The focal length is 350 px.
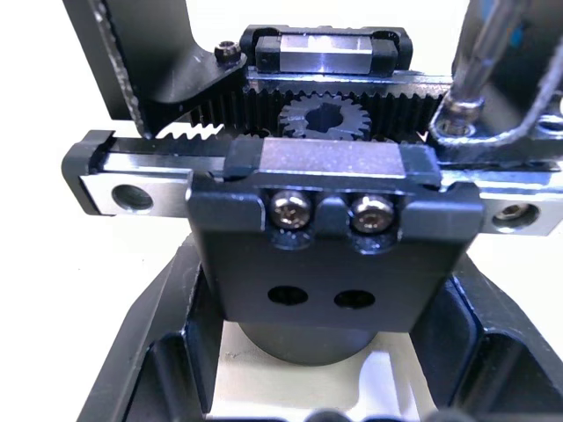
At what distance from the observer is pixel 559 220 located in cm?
6.1

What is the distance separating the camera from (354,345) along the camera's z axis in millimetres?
92

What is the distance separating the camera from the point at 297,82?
0.074m

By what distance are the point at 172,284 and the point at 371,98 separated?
0.179ft

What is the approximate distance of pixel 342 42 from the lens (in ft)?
0.238

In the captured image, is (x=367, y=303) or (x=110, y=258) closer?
(x=367, y=303)

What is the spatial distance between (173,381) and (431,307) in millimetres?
52

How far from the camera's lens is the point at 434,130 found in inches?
2.39

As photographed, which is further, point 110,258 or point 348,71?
point 110,258

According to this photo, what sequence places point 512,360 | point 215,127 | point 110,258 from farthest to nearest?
point 110,258
point 215,127
point 512,360

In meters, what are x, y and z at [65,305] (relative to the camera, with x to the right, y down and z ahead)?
(-0.064, 0.028, 0.103)

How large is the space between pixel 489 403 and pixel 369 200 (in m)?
0.044

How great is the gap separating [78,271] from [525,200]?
0.395 feet

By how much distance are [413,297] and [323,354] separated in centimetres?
3.7

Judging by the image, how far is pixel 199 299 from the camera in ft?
0.213

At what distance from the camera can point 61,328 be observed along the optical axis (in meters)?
0.098

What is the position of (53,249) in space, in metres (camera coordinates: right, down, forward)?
(-0.076, 0.013, 0.116)

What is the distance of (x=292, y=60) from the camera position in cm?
7.3

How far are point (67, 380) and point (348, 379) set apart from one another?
7.3 centimetres

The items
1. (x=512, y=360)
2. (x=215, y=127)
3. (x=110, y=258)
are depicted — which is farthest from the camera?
(x=110, y=258)

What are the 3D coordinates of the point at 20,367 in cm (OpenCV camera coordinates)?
(-6.9, 4.2, 9.2)

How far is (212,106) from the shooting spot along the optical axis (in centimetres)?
7.4

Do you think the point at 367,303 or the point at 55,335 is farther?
the point at 55,335
